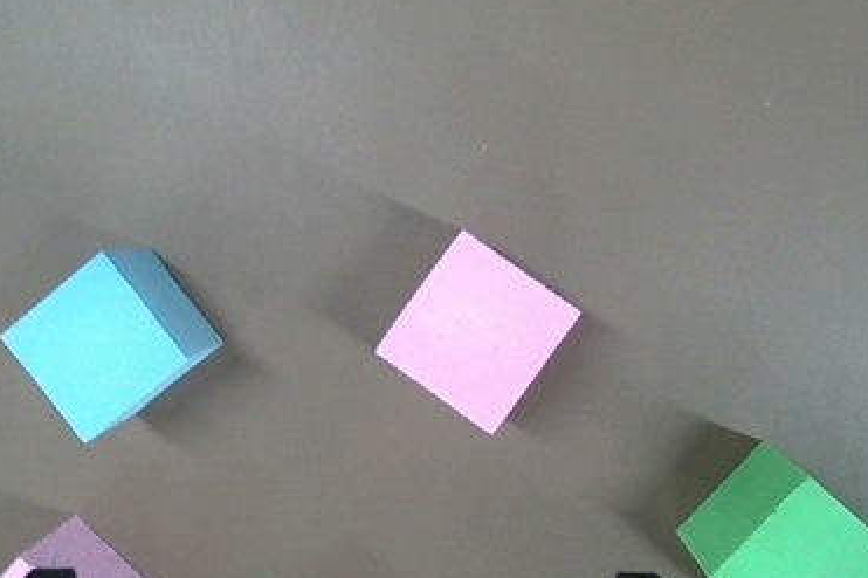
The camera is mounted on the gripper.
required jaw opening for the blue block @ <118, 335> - 3 in.
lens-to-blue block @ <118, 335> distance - 15 in.
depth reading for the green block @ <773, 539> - 15 in.
